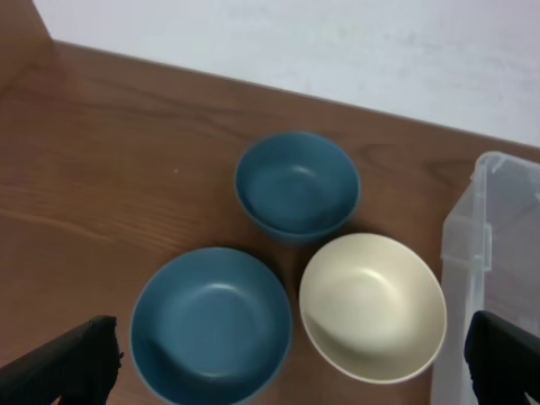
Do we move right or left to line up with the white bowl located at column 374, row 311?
right
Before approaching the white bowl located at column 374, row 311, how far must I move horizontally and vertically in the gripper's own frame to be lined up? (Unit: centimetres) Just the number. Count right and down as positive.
11.5, 25.8
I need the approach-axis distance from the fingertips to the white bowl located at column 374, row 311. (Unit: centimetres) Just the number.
29.0
